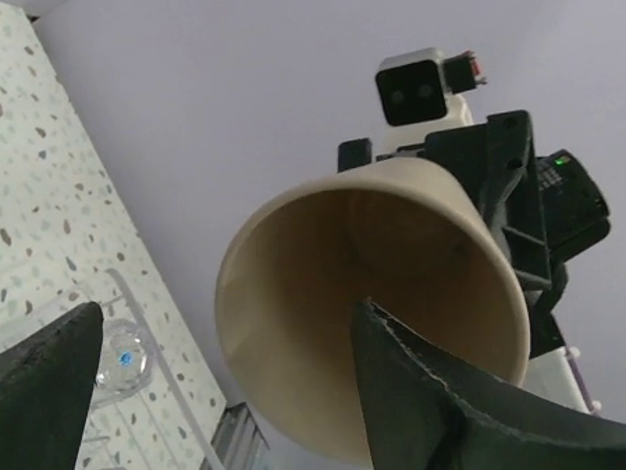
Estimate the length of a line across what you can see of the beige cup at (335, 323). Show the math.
Real size ~ 8.2 cm
Endpoints: (235, 378), (491, 239)
Size in pixels = sqrt((491 - 235)**2 + (378 - 239)**2) = 291 px
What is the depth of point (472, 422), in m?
0.07
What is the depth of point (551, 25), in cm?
75.5
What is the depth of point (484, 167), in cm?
30.1
